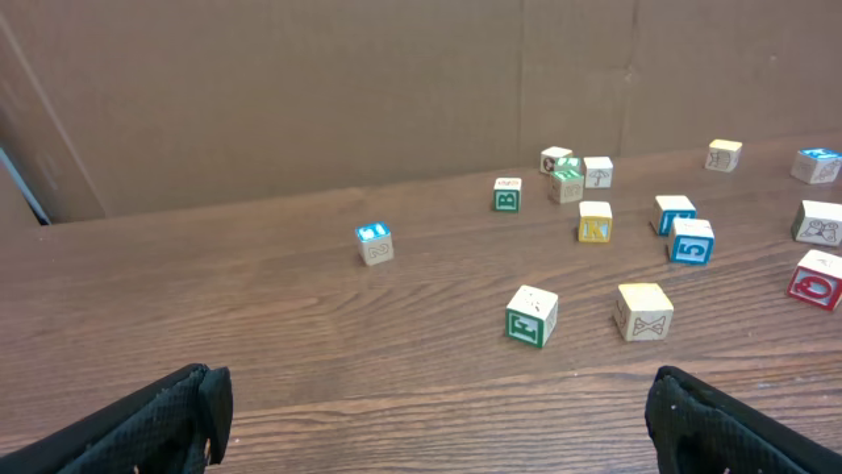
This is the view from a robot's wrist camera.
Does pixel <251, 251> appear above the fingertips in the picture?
yes
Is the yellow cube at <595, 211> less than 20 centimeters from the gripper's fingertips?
no
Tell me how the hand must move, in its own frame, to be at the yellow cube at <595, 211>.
17.2 centimeters to the right, then 9.1 centimeters down, then 32.5 centimeters forward
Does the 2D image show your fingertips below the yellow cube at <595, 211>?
yes
